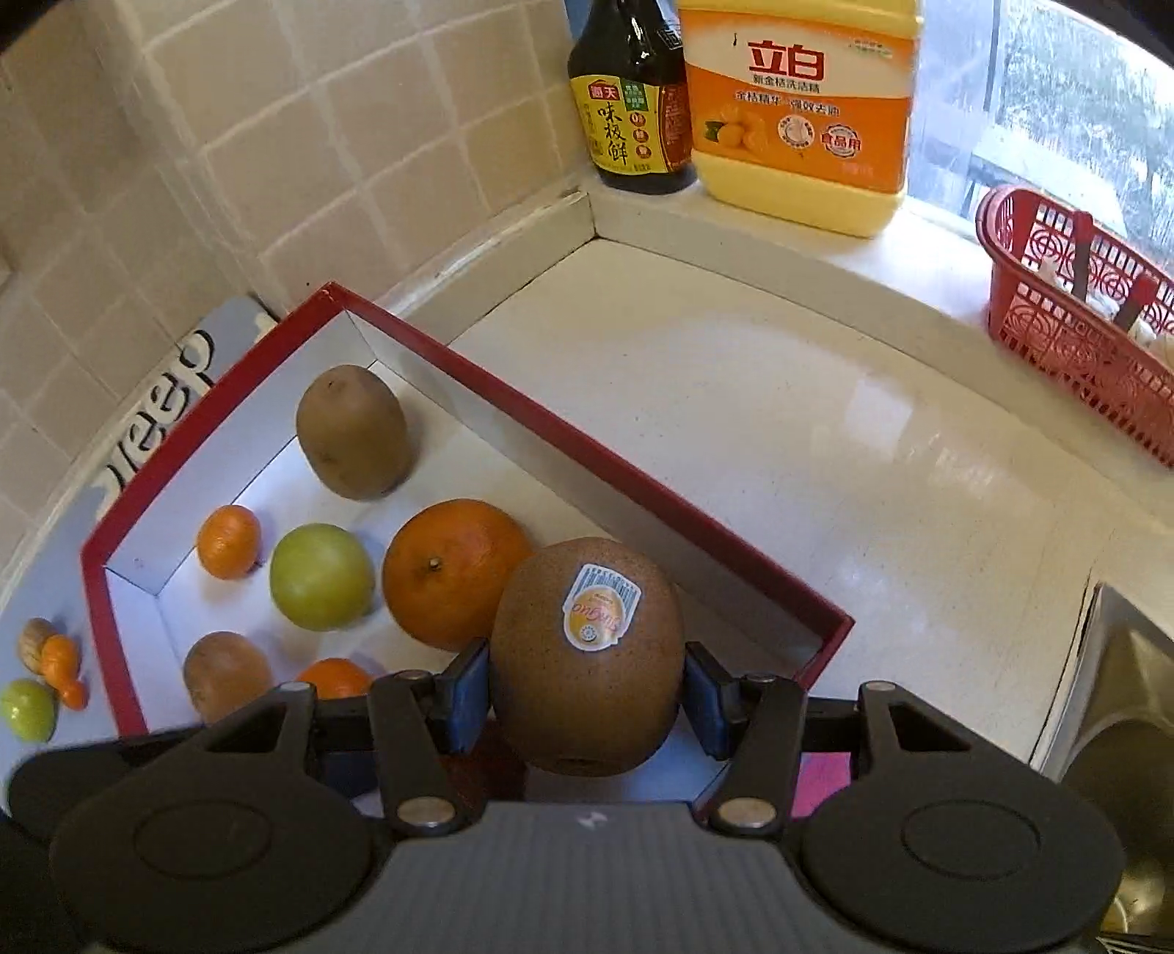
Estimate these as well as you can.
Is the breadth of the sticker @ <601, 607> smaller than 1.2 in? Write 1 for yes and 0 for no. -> 1
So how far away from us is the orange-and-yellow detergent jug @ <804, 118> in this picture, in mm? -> Roughly 237 mm.
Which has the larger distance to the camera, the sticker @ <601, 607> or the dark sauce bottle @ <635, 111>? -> The dark sauce bottle is further.
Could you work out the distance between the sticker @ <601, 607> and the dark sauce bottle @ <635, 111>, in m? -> Straight line: 0.341 m.
